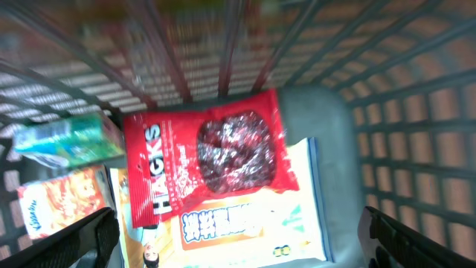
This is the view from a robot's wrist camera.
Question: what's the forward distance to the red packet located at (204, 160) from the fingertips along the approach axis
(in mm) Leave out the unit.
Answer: 145

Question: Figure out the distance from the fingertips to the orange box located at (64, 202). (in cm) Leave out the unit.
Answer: 21.5

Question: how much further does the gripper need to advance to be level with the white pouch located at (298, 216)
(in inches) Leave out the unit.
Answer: 5.2

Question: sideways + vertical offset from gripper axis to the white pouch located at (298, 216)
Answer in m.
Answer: right: 0.068, then down: 0.128

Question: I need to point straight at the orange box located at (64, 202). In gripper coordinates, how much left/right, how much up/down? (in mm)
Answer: left: 166, then down: 86

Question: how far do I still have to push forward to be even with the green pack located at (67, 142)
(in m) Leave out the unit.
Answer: 0.113

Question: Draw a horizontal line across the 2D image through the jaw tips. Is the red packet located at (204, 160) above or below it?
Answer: above

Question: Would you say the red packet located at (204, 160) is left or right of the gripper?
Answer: left

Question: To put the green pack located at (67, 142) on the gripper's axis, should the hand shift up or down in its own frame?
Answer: down

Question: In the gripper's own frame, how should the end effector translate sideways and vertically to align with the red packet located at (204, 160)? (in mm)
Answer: left: 36, then down: 64

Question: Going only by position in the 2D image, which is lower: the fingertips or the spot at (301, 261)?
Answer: the spot at (301, 261)

